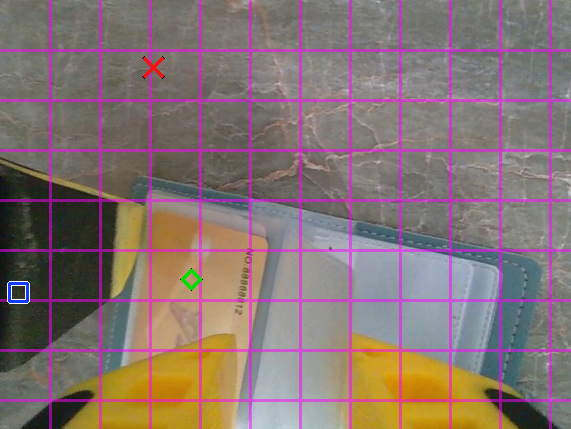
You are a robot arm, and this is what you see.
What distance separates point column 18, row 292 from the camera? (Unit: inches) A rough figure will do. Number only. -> 4
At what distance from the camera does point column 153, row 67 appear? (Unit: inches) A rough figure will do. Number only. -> 6
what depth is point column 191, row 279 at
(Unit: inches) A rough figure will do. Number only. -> 6
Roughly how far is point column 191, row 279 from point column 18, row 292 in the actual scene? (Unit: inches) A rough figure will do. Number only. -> 2
